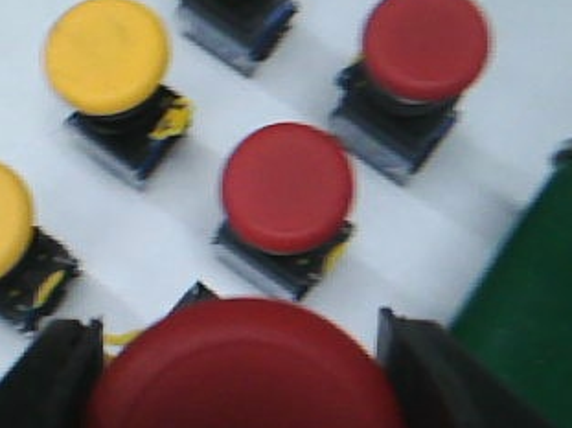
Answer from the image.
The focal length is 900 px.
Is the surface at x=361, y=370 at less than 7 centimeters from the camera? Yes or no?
No
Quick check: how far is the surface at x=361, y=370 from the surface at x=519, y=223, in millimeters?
168 millimeters
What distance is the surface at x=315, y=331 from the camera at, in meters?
It's about 0.107 meters away.
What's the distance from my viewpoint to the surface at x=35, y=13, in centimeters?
34.6 centimeters or so.
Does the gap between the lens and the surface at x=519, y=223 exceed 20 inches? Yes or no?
No
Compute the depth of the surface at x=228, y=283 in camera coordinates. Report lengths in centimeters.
31.9 centimeters from the camera.
